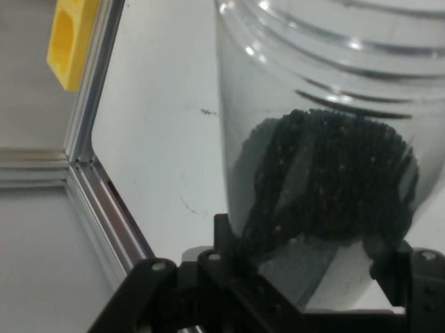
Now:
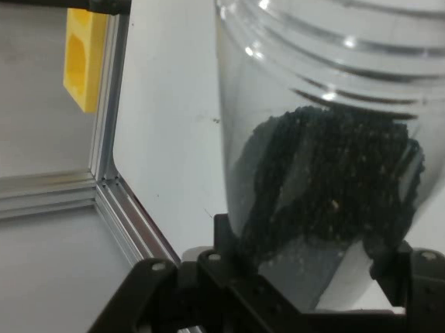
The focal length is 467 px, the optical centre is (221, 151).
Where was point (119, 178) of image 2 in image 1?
[94, 162]
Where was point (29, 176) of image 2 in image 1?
[1, 150]
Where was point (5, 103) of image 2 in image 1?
out of view
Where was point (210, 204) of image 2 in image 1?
[189, 196]
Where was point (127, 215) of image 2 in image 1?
[98, 200]
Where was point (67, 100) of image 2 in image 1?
[47, 77]
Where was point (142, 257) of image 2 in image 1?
[109, 243]
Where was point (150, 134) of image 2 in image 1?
[134, 119]
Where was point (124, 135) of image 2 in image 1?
[106, 117]
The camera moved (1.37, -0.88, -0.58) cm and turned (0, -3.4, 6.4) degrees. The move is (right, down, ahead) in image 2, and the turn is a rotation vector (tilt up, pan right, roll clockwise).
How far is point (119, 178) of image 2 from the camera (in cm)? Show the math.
In image 1: (94, 162)
Lens distortion: small
With the camera's turn undone = (94, 162) rotated by (0, 3.4, -6.4) degrees = (125, 174)
Shift in x = 125 - 119 = 6 px, too small to triangulate
Estimated depth ≈ 96.9 cm
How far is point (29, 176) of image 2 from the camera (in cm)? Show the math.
In image 1: (1, 150)
Lens distortion: small
With the camera's turn undone = (1, 150) rotated by (0, 3.4, -6.4) degrees = (35, 172)
Shift in x = 35 - 29 = 6 px, too small to triangulate
Estimated depth ≈ 89.2 cm
